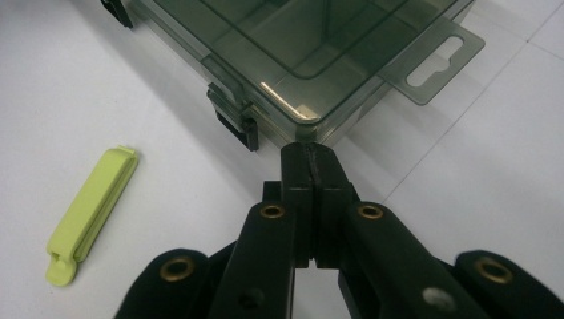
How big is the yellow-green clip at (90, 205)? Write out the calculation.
Actual size ≈ 6.6 cm
Edges: (49, 280), (123, 148)
Size in pixels = sqrt((123 - 49)^2 + (280 - 148)^2) = 151 px
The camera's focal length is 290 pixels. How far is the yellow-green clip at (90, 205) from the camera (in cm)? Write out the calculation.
Depth = focal length * actual size / size in pixels = 290 * 6.6 / 151 = 12.7 cm
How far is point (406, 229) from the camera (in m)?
0.064
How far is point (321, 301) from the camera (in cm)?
11.6
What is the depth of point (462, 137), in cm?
13.7
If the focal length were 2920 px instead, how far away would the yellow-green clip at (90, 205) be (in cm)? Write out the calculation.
Depth = focal length * actual size / size in pixels = 2920 * 6.6 / 151 = 127.6 cm
